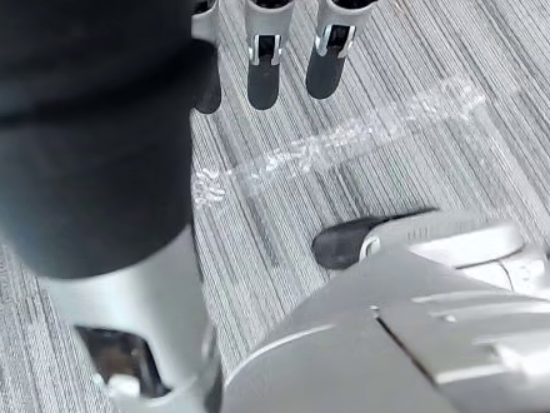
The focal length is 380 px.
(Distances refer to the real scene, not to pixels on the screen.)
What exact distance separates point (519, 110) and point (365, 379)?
0.62 metres

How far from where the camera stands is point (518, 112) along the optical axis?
0.58m

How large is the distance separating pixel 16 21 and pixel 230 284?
0.56 metres

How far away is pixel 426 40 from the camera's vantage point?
609mm

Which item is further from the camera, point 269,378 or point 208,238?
point 208,238

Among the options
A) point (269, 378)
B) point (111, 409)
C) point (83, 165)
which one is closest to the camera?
point (83, 165)

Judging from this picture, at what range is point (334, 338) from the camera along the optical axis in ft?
0.33

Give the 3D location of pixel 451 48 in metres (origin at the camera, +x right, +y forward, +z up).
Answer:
(0.262, 0.603, 0.238)

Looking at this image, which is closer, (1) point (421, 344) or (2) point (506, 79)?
(1) point (421, 344)

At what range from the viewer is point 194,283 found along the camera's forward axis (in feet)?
0.21

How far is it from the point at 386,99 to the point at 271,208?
9.42 inches

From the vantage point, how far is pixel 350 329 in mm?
103

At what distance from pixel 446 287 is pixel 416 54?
1.673 feet

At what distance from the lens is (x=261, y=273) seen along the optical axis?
1.863 ft

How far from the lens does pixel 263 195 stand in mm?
587

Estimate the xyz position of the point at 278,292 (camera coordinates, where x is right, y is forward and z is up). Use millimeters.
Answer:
(3, 562, -124)

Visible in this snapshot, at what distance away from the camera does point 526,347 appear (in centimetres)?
11.5

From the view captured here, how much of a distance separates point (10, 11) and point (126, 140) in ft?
0.06

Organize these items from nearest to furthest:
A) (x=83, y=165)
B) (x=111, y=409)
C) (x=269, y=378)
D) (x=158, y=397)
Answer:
1. (x=83, y=165)
2. (x=158, y=397)
3. (x=269, y=378)
4. (x=111, y=409)

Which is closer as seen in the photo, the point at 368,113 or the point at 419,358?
the point at 419,358

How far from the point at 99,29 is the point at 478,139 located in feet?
2.04

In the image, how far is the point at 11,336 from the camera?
0.59m

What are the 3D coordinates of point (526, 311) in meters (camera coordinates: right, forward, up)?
(0.080, 0.137, -0.033)
